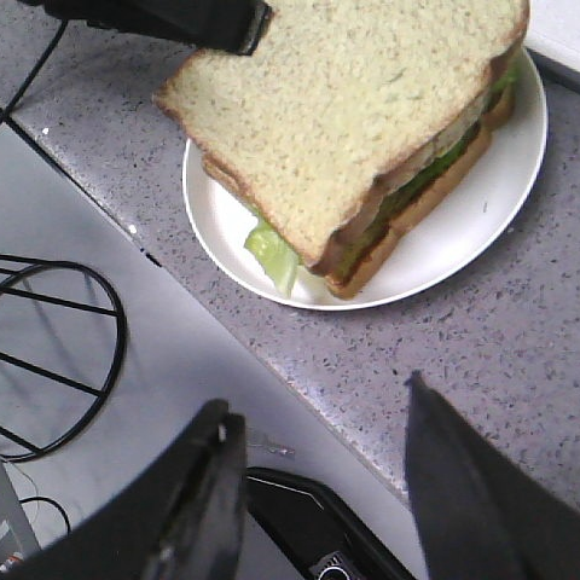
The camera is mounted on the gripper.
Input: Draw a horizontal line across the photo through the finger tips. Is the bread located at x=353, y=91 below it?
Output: no
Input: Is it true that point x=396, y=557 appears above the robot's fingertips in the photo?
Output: no
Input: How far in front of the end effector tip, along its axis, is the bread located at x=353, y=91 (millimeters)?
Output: around 153 mm
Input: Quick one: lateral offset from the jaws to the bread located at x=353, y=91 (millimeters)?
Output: right 13 mm
